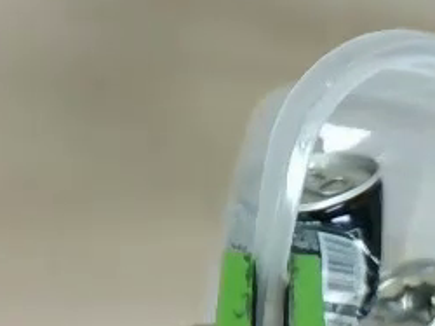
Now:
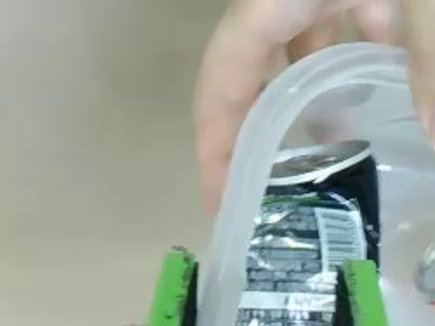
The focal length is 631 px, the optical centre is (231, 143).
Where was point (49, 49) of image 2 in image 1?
out of view
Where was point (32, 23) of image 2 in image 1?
out of view
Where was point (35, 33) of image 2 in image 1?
out of view
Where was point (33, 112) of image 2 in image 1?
out of view
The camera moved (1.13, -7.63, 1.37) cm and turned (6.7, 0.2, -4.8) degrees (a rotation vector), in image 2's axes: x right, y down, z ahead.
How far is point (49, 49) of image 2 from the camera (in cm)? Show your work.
Match in image 1: out of view, so can't triangulate
Depth by eye ~ 35.9 cm
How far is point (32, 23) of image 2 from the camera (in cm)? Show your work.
Match in image 1: out of view, so can't triangulate
Depth by eye ~ 35.3 cm
